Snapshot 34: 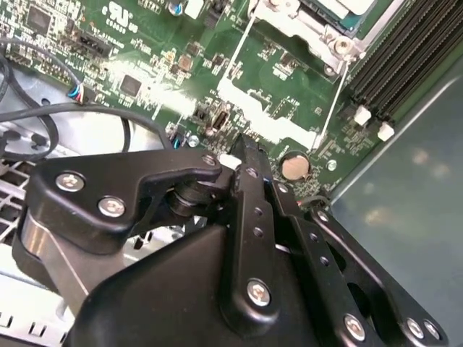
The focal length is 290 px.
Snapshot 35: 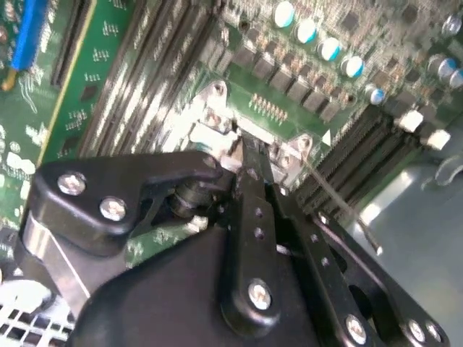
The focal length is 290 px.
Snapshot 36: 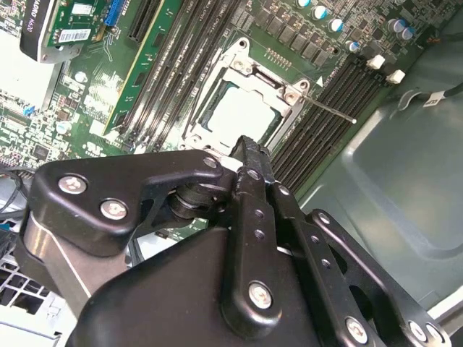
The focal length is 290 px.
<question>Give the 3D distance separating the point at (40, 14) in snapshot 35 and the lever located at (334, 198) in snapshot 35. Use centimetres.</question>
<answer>18.0 centimetres</answer>
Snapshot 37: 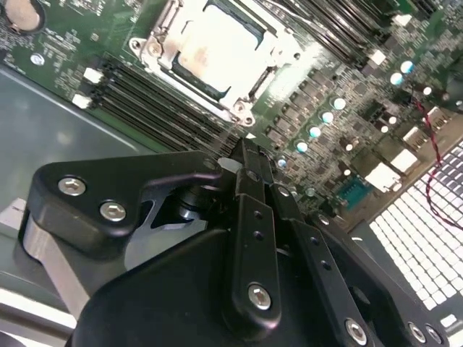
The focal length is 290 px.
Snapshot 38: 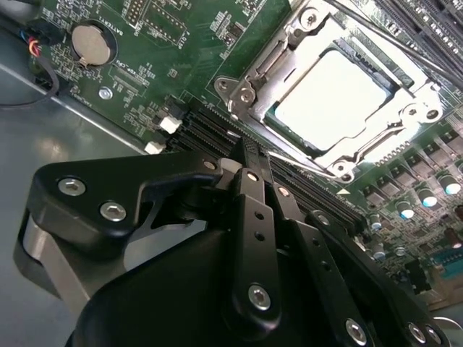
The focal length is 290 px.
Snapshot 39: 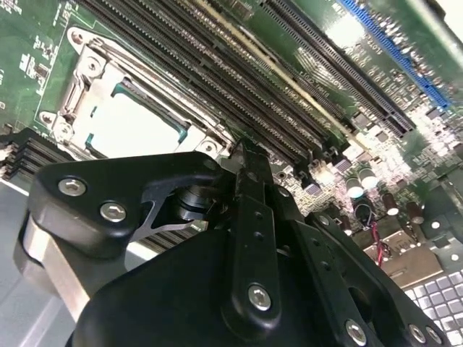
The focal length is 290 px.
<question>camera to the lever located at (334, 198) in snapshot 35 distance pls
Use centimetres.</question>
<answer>17.9 centimetres</answer>
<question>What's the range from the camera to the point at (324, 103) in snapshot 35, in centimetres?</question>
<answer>14.7 centimetres</answer>
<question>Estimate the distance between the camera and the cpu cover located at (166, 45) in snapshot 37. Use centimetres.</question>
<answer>18.7 centimetres</answer>
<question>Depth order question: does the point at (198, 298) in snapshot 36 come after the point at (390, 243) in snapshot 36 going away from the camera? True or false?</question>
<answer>False</answer>
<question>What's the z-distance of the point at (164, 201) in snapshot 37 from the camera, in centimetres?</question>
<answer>10.8 centimetres</answer>
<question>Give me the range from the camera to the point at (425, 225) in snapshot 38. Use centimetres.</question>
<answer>19.4 centimetres</answer>
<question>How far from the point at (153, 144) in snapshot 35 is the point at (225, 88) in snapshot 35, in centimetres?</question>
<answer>5.1 centimetres</answer>
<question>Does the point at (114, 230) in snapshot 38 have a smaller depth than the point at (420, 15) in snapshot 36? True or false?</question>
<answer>True</answer>
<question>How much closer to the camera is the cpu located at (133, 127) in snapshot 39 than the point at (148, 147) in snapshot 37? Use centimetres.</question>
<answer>7.5 centimetres</answer>
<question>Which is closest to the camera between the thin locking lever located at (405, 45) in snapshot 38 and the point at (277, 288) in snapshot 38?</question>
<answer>The point at (277, 288) in snapshot 38</answer>
